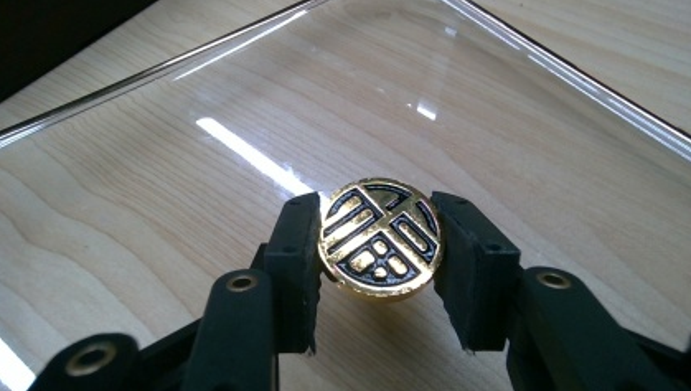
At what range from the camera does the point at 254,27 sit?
19.8 centimetres

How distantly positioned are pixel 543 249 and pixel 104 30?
244 mm

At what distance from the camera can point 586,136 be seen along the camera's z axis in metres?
0.154

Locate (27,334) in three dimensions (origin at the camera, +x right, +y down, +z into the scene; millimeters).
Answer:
(-109, 48, 122)

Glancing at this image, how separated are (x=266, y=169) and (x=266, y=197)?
14 mm

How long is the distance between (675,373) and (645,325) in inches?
2.97

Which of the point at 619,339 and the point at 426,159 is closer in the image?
the point at 619,339

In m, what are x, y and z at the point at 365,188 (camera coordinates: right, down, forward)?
(0.005, -0.002, 0.094)

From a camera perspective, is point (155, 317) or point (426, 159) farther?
point (426, 159)

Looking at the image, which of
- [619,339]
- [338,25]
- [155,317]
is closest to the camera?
[619,339]

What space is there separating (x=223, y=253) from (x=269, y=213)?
0.023 m

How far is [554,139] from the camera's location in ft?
0.504

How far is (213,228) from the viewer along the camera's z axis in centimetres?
13.9

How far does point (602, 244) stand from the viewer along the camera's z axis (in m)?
0.130

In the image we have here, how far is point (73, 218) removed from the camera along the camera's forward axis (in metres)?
0.143

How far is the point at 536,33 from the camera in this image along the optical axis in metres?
0.186

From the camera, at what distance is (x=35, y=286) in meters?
0.130

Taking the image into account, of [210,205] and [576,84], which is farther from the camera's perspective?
[576,84]

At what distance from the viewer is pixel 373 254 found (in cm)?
8.4

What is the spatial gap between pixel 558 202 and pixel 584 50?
0.093 m

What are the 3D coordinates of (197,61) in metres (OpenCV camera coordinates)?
(-0.078, -0.070, 0.186)

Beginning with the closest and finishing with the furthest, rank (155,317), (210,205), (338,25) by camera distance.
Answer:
(155,317) → (210,205) → (338,25)

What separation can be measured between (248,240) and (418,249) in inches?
2.96
